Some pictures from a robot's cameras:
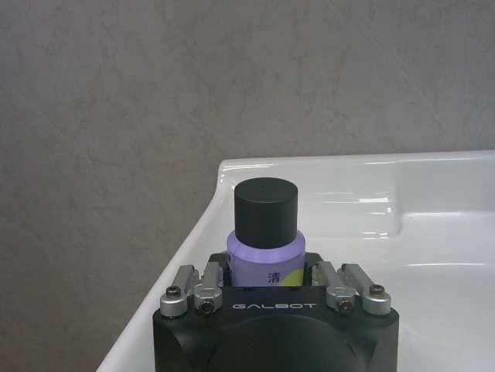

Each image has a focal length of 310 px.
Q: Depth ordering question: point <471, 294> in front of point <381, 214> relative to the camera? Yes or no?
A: yes
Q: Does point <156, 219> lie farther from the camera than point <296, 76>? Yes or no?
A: yes
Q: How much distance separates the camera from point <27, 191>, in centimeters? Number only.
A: 49.2
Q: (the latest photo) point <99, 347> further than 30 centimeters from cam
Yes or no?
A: yes
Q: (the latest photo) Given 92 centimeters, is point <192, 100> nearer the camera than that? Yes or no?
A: yes
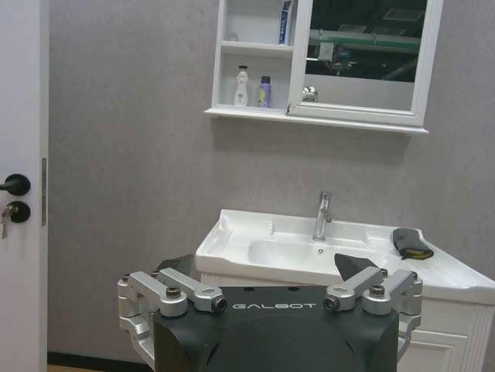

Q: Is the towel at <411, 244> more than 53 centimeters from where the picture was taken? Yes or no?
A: yes
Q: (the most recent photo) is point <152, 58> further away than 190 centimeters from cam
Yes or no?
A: no
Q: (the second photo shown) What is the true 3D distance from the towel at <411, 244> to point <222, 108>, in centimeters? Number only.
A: 81.3
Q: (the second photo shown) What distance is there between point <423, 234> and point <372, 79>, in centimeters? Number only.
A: 61.9
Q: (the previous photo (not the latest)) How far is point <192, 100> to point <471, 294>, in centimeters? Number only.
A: 36.0
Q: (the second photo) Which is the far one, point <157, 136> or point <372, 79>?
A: point <157, 136>
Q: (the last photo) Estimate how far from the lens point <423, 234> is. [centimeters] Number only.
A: 116.5
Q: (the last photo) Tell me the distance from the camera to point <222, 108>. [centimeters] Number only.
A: 108.8
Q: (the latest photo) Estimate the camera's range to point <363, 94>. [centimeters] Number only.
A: 105.8
